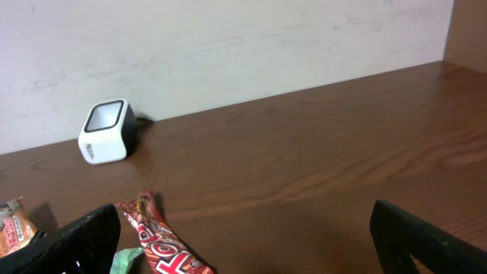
the scanner at pixel (107, 132) forward separation from the gripper tips along the gripper's axis = 34.8 cm
hand lateral shift for the scanner at pixel (107, 132) = left 25.3 cm
